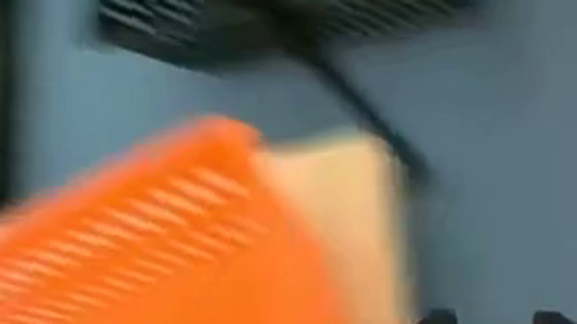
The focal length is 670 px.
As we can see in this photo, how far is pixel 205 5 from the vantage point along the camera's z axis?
12.60 inches

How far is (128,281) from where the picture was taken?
0.777 ft

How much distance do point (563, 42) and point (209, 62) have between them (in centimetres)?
14.5

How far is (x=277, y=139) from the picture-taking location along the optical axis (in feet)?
0.94

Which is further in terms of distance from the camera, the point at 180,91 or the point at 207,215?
the point at 180,91

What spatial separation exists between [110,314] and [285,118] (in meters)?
0.10

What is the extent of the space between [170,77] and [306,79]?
0.07 m

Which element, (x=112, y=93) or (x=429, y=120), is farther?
(x=112, y=93)

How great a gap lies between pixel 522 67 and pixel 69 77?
0.723 ft

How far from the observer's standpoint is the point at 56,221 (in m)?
0.20

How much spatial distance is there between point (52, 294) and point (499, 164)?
15.8cm

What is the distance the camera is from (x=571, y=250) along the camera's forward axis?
0.703 ft

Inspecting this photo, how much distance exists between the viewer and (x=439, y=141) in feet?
0.82

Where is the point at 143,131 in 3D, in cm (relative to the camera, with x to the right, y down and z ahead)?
(-6.3, -1.3, 32.3)

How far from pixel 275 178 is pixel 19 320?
0.10 metres

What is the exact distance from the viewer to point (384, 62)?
272 mm

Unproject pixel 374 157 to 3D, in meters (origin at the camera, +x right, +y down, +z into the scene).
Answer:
(0.028, -0.001, 0.213)

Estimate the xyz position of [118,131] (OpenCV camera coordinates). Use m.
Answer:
(-0.075, -0.013, 0.330)

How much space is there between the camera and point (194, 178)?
19.6 centimetres

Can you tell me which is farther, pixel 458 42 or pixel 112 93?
pixel 112 93

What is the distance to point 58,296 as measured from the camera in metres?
0.24
